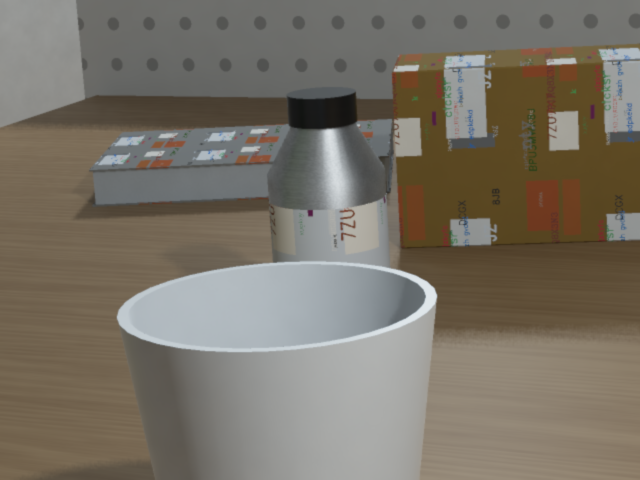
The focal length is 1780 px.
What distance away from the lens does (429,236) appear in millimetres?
946

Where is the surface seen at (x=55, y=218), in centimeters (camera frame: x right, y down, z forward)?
(-15.9, -1.3, 107.1)

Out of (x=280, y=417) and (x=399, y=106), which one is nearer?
(x=280, y=417)

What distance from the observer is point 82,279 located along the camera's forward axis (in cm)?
92.7

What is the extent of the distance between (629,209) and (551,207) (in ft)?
0.13

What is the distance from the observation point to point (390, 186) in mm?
1097

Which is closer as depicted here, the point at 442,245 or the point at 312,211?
the point at 312,211

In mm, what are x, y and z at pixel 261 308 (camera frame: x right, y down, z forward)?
(-18, 21, 542)

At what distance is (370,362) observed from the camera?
46.7cm

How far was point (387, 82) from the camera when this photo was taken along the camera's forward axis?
1.41m

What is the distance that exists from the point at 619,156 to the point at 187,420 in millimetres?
500

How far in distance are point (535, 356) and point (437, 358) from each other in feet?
0.14

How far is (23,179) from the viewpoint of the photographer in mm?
1192

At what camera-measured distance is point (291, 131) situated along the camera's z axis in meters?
0.76

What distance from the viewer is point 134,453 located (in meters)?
0.67

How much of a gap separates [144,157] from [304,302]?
59.1cm

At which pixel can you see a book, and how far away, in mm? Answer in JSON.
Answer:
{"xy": [205, 163], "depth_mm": 1089}
